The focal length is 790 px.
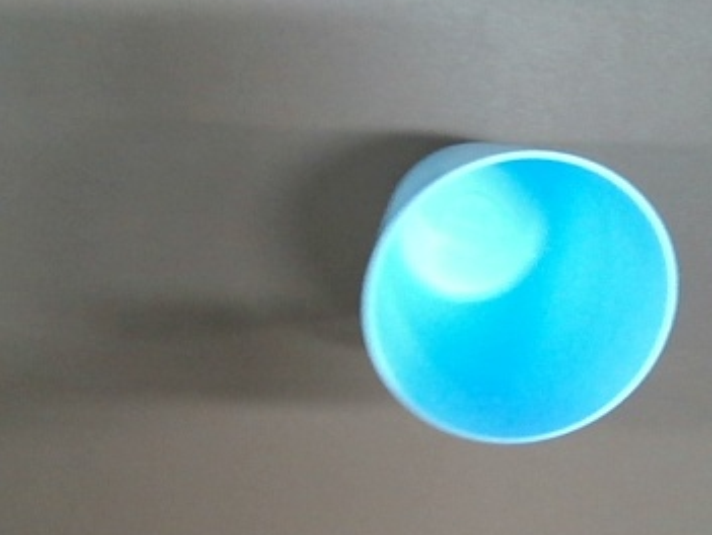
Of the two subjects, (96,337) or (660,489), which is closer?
(96,337)

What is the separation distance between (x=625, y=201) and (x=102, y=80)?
0.166 m

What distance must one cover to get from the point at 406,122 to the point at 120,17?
0.314 ft

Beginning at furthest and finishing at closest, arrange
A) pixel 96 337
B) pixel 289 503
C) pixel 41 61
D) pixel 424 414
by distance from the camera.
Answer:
1. pixel 289 503
2. pixel 96 337
3. pixel 41 61
4. pixel 424 414

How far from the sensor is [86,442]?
0.965 ft

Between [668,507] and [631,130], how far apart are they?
15.1cm

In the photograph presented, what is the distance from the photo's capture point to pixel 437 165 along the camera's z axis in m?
0.233

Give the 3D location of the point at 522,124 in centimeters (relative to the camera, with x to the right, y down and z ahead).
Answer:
(5.5, -4.7, 26.2)

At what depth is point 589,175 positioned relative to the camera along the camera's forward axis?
0.226 m

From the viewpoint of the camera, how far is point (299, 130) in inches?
10.32

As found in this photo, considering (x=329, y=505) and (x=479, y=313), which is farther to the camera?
(x=329, y=505)

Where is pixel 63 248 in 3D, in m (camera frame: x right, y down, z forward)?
(-0.101, -0.006, 0.272)

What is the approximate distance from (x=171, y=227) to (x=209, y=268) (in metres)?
0.019

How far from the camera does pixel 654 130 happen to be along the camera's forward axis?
0.263 meters

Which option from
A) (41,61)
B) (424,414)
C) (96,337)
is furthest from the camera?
(96,337)

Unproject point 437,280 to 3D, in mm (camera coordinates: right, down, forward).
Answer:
(28, 5, 275)

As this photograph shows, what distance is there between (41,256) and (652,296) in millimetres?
199

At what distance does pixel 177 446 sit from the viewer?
295 millimetres

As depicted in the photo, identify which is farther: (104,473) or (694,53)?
(104,473)

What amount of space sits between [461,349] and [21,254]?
154mm

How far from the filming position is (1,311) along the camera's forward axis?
27.8 centimetres

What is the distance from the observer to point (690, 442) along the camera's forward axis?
29.7 centimetres

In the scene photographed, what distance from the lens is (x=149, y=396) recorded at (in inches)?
11.39
